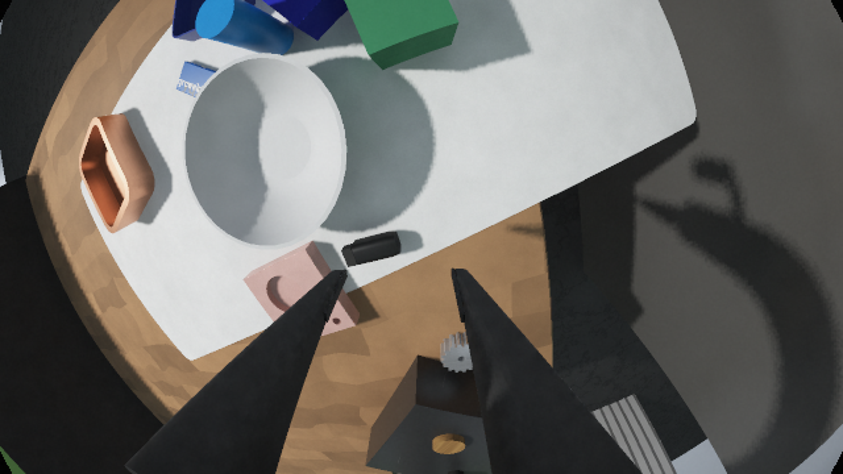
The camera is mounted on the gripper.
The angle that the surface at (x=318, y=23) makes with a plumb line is 0°.
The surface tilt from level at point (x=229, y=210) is 64°.
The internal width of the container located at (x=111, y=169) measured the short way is 7.4 cm.
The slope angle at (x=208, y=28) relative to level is 0°.
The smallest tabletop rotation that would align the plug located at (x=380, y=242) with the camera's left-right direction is 15°.
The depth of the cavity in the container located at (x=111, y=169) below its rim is 2.9 cm.
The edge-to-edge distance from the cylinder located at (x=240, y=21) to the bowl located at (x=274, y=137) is 0.7 cm.
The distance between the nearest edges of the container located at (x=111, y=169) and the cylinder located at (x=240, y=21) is 17.3 cm.
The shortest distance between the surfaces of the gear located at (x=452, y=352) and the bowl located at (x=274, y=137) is 15.7 cm.
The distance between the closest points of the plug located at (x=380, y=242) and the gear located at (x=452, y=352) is 10.1 cm.
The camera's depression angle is 67°.
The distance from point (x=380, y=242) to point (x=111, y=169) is 33.5 cm.
